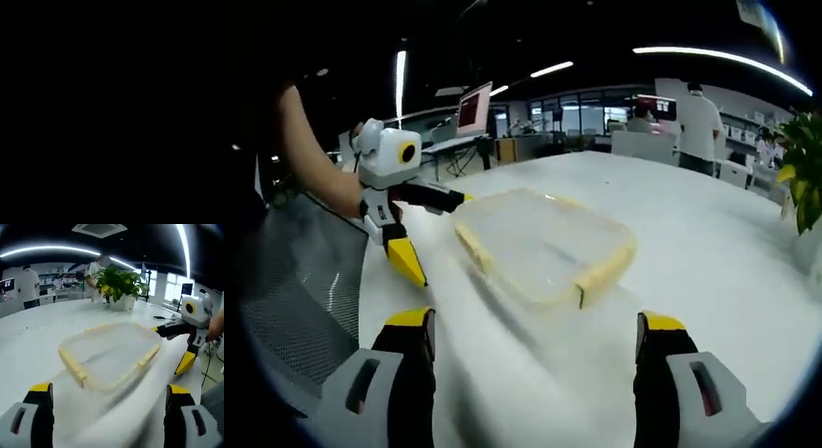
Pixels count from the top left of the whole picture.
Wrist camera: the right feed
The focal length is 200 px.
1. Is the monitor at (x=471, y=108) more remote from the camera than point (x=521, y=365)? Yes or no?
Yes
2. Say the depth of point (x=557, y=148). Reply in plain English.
200.3 inches or so.
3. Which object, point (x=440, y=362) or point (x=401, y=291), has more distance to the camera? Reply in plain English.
Point (x=401, y=291), I'd say.
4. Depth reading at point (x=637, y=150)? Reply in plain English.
It's about 45.3 inches away.
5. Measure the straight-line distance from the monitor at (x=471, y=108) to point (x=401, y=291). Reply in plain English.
That's roughly 35.0 inches.
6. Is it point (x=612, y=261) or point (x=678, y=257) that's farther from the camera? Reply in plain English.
Point (x=678, y=257) is further.
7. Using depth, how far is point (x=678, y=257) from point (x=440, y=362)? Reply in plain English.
About 11.4 inches, straight-line.
